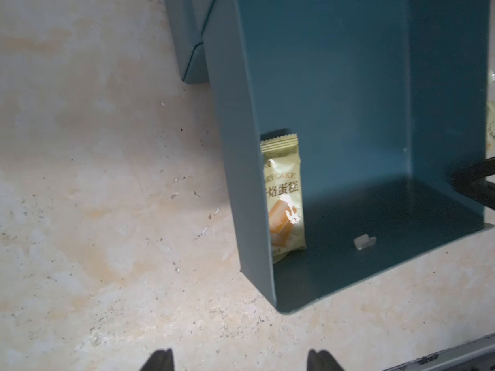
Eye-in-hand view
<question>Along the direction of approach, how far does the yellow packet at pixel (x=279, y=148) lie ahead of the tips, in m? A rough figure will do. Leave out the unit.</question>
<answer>0.11</answer>
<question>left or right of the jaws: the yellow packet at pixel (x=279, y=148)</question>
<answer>right</answer>
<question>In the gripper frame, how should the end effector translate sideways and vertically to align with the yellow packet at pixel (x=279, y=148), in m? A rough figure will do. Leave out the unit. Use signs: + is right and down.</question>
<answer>0.03, -0.03</answer>
